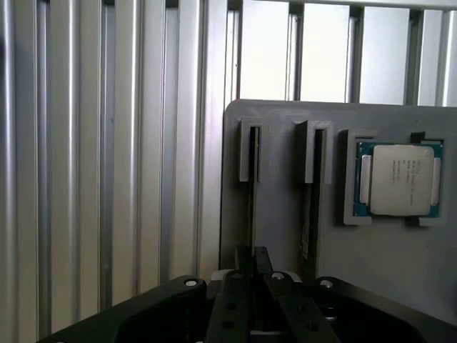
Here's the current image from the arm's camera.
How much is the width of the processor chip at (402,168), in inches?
1.5 inches
